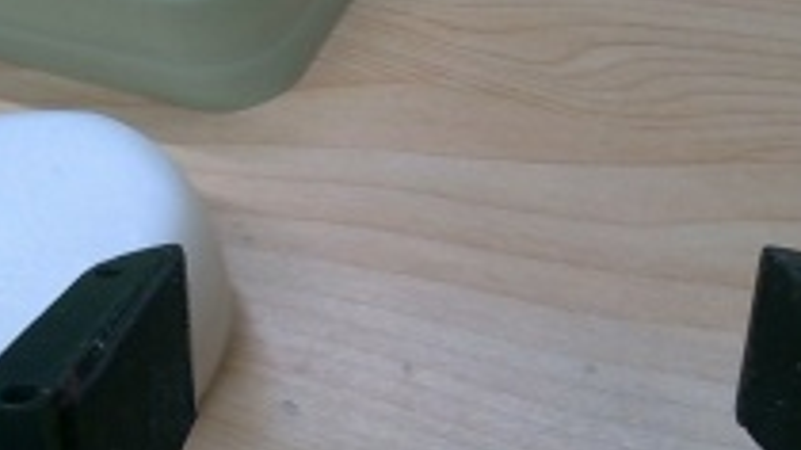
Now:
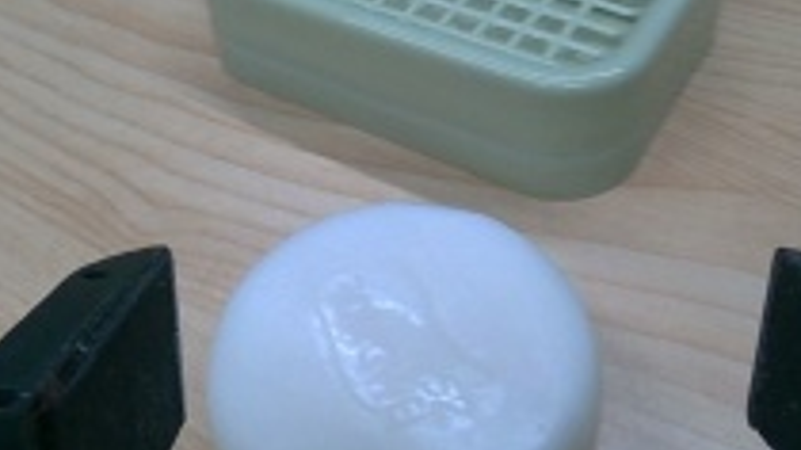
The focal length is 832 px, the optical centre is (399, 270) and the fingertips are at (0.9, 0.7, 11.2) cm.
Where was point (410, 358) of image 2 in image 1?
out of view
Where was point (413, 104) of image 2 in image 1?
[74, 34]
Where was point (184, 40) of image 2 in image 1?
out of view
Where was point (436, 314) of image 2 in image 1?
[29, 209]
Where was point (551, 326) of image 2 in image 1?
[145, 207]
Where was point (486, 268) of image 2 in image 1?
[84, 160]
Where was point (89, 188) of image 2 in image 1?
out of view
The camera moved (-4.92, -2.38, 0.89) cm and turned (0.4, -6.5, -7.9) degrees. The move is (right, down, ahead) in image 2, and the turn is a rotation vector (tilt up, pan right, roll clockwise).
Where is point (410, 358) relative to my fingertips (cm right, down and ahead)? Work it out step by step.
In image 1: out of view, so can't triangulate
Estimated depth ~ 12.9 cm
Right of the camera = (x - centre x) * depth / focal length = (410 - 399) * 12.9 / 832 = 0.2 cm
Down from the camera = (y - centre y) * depth / focal length = (358 - 270) * 12.9 / 832 = 1.4 cm
Offset = (right, down, depth) - fingertips = (0.2, 1.4, 12.9) - (0.9, 0.7, 11.2) = (-0.7, 0.7, 1.7) cm
If I closed now, would that point be between the fingertips? maybe
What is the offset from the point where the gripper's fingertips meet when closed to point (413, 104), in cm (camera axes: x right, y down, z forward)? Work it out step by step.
In image 1: (74, 34)
Lens distortion: small
With the camera's turn undone = (74, 34) rotated by (-0.4, 6.5, 7.9) degrees = (212, 14)
Shift in x = 212 - 413 = -201 px
Pixels from centre = 212 - 399 = -187 px
Depth = (focal length * move right - pixels from centre * move ahead) / shift = (832 * (-4.92) - (-187) * 0.89) / (-201) = (-4093.44 - (-166.43)) / (-201) = -3927.01 / (-201) = 19.5 cm
Right of the camera = (x - centre x) * depth / focal length = (413 - 399) * 19.5 / 832 = 0.3 cm
Down from the camera = (y - centre y) * depth / focal length = (104 - 270) * 19.5 / 832 = -3.9 cm
Offset = (right, down, depth) - fingertips = (0.3, -3.9, 19.5) - (0.9, 0.7, 11.2) = (-0.6, -4.6, 8.3) cm
If I closed now, would that point be between the fingertips? no
